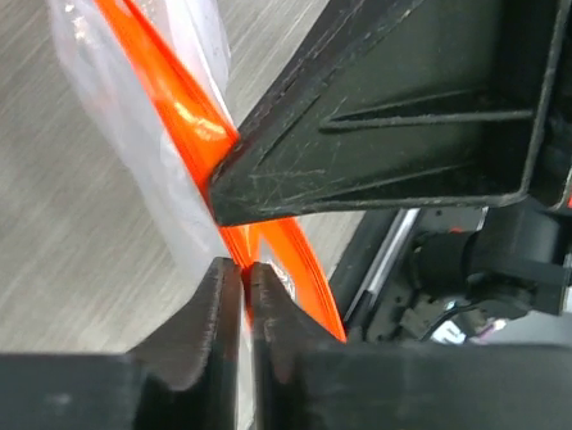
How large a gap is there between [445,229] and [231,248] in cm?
40.3

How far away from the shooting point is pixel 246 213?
12.9 centimetres

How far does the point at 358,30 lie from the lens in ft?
0.364

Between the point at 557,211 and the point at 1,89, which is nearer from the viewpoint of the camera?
the point at 1,89

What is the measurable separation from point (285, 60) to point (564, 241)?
259mm

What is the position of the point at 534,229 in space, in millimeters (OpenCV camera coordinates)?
(178, 10, 372)

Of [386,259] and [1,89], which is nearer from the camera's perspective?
[1,89]

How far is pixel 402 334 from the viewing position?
1.515 feet

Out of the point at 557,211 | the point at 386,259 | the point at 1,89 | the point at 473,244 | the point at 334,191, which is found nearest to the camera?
the point at 334,191

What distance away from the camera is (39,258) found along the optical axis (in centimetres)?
31.4

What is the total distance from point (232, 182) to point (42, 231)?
24.3cm

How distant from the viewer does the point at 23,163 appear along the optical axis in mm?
316

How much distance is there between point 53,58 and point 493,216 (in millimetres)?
343

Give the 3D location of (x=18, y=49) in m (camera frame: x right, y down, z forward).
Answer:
(-0.178, -0.110, 0.321)

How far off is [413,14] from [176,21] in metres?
0.062

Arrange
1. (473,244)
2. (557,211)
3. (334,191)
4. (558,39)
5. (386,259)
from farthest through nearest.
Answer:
(386,259) > (473,244) > (557,211) > (334,191) > (558,39)

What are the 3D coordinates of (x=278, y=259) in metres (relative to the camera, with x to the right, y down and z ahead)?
(-0.002, 0.013, 0.148)

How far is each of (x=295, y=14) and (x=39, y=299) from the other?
0.316 metres

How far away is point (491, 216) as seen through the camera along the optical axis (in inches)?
15.71

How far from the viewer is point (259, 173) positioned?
0.407ft

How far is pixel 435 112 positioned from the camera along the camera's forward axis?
12.2 centimetres

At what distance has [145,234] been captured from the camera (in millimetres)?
354

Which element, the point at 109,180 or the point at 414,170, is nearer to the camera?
the point at 414,170
